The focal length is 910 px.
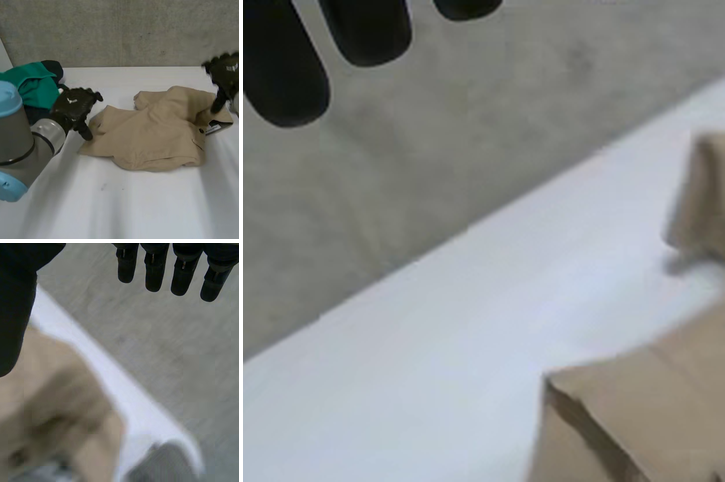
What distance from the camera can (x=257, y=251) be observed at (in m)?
0.655

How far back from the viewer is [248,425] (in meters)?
0.542

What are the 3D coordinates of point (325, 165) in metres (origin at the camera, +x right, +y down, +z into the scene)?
(-0.109, -0.052, 0.666)

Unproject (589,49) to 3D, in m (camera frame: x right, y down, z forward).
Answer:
(0.086, -0.155, 0.738)

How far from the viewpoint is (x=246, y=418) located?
0.554 meters

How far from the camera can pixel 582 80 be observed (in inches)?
29.04

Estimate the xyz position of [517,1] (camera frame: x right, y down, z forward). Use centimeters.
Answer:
(2.7, -18.4, 70.9)

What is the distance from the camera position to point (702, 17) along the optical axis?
0.777 metres

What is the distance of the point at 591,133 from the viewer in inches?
29.36

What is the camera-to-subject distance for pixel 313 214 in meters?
0.667

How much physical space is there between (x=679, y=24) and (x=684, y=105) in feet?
0.228

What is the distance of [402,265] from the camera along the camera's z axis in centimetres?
69.6

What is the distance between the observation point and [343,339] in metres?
0.598
